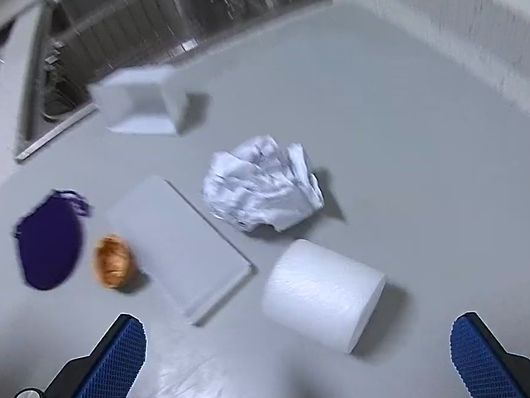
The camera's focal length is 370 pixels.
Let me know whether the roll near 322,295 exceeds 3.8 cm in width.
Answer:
Yes.
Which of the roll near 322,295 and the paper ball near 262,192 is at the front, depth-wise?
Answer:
The roll.
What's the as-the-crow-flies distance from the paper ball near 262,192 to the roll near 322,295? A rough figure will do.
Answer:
About 3 in.
